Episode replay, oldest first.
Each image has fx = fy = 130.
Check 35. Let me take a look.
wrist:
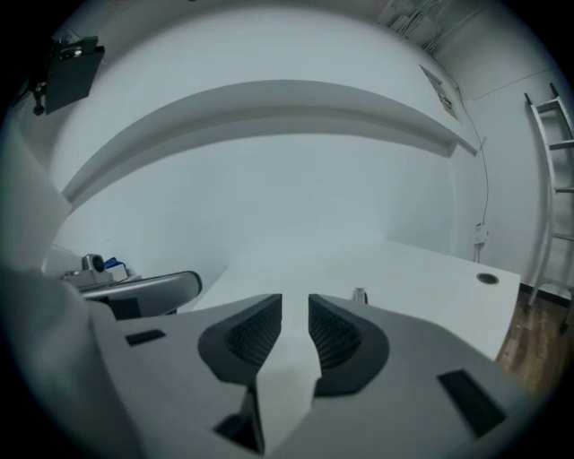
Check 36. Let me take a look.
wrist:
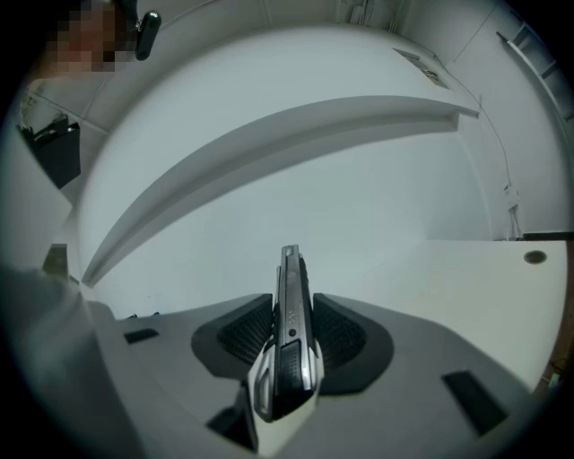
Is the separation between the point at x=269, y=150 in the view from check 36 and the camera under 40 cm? no
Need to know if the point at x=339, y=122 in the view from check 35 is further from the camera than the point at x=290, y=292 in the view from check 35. yes
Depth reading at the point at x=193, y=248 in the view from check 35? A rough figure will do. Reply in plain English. 55 cm.
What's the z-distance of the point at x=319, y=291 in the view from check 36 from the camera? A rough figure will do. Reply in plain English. About 55 cm from the camera.
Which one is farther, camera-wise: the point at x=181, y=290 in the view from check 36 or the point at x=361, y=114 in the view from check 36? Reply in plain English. The point at x=181, y=290 in the view from check 36 lies farther out.
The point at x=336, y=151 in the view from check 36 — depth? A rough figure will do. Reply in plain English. Somewhere near 55 cm.
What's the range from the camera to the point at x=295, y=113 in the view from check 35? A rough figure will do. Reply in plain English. It's roughly 52 cm from the lens.
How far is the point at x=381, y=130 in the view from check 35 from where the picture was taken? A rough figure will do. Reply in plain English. Somewhere near 57 cm.
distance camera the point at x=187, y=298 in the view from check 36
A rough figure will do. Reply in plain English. 60 cm from the camera.
